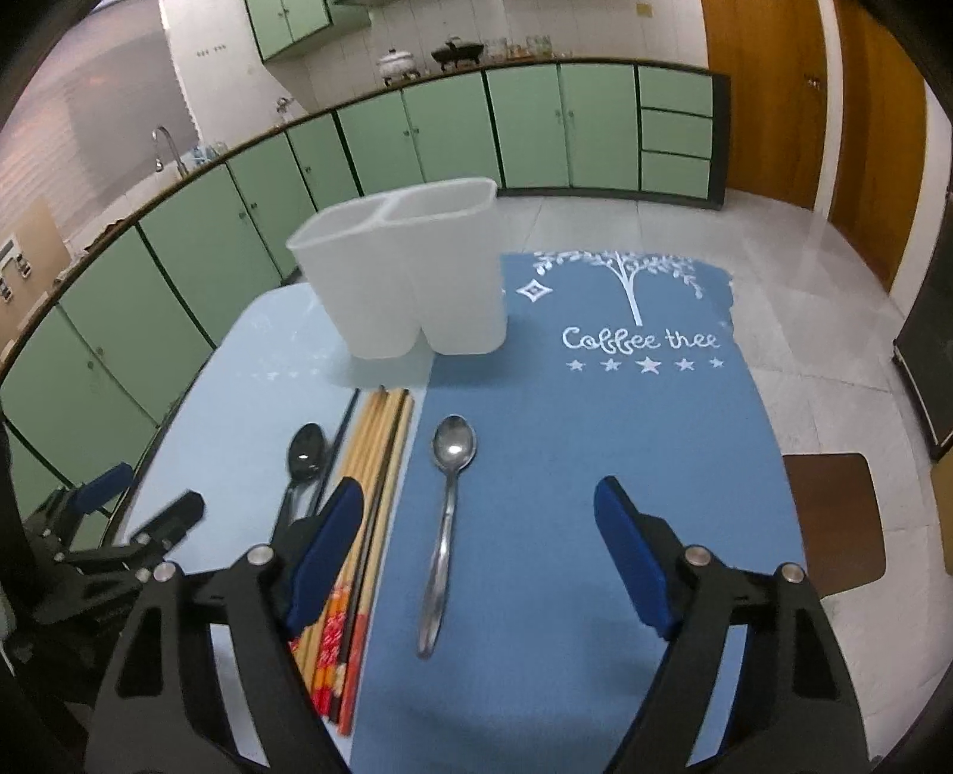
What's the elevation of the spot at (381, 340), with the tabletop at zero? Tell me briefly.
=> It's 20 millimeters up.
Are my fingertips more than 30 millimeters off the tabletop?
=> Yep.
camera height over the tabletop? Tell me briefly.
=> It's 201 millimeters up.
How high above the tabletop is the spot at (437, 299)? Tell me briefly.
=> It's 57 millimeters up.
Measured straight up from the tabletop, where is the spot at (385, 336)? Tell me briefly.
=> Its height is 23 millimeters.
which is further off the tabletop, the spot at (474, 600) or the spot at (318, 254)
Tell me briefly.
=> It's the spot at (318, 254).
